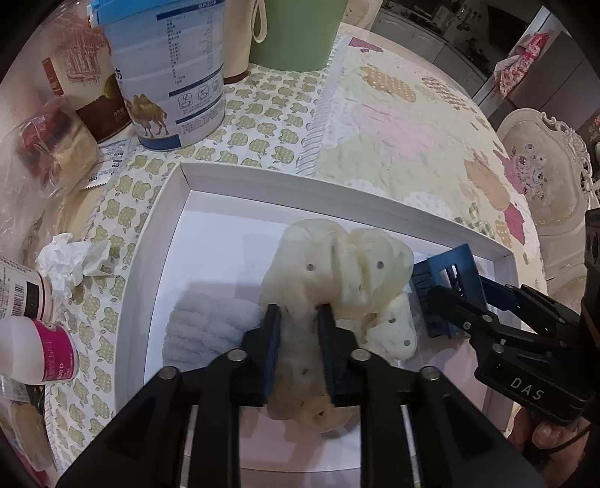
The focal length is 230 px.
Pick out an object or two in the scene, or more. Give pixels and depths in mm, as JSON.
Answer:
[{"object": "cream dotted scrunchie", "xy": [337, 270], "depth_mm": 123}, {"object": "shallow white tray", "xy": [180, 210], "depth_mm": 153}, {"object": "pale fluffy scrunchie", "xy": [210, 330], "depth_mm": 100}]

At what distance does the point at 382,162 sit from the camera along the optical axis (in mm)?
212

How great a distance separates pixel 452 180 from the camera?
0.232 metres

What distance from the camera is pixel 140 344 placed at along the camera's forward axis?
11.4 cm

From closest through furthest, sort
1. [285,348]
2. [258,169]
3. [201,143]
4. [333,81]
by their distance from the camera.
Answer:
[285,348] < [258,169] < [201,143] < [333,81]

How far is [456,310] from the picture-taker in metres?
0.116

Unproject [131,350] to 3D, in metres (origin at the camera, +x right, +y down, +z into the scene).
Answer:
(-0.103, 0.060, 0.103)

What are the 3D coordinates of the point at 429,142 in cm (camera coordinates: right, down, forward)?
(17.5, -14.7, 25.0)

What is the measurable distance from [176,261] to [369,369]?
13.7 centimetres

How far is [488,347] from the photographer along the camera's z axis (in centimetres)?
8.2

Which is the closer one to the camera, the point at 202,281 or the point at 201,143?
the point at 202,281

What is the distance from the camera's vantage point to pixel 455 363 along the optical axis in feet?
0.503

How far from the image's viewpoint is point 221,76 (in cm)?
15.0

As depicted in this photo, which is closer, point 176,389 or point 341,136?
point 176,389

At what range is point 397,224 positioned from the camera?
6.90 inches

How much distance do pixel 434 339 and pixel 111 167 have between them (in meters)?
0.332

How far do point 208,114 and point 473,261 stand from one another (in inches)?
10.02

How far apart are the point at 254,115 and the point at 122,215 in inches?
6.23
